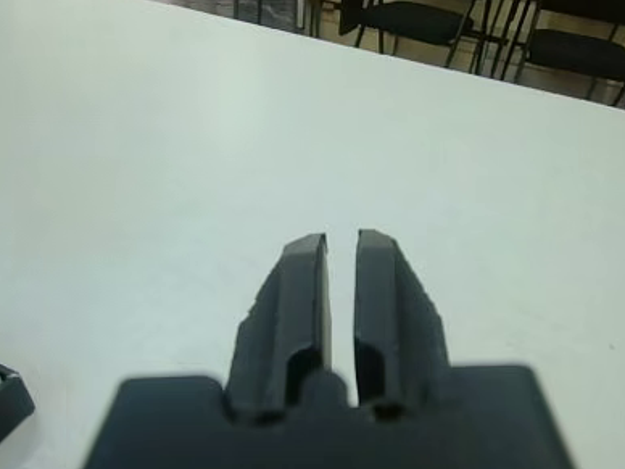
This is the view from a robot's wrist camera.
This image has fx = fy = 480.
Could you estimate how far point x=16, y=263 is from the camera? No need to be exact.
25 centimetres
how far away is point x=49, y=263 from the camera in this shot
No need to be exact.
25 centimetres
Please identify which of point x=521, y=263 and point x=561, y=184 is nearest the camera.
point x=521, y=263
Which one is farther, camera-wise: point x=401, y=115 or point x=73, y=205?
point x=401, y=115
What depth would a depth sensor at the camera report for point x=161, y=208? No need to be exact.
30 centimetres
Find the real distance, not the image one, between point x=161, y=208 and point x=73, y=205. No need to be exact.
5 centimetres
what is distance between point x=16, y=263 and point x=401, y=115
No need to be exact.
34 centimetres
